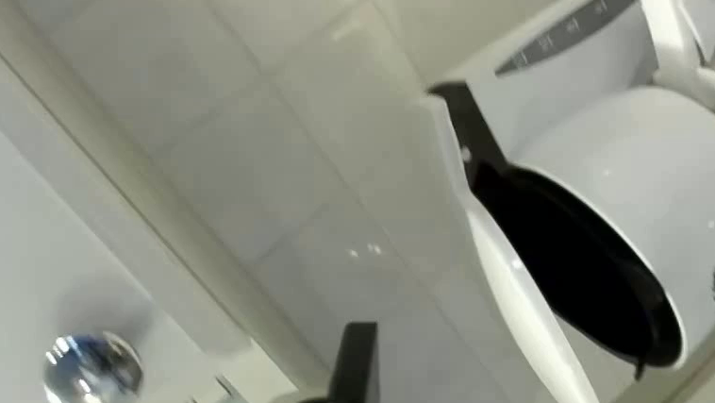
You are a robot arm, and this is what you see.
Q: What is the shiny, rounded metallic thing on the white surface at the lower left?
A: It looks like a round metal knob.
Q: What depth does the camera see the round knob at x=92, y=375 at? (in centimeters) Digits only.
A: 24.4
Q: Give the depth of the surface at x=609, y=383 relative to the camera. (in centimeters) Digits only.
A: 68.9
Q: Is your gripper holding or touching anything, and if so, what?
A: I can't see my gripper holding or touching anything.
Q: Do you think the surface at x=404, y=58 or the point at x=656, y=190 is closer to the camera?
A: point at x=656, y=190
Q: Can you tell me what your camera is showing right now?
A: I see a tilted, slightly blurry view of pale tiles, with a shiny round knob on a white surface at the lower left and white and black items, including a dark oval piece with a handle, on the right.
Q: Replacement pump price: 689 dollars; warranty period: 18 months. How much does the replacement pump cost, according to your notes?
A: The replacement pump costs 689 dollars.
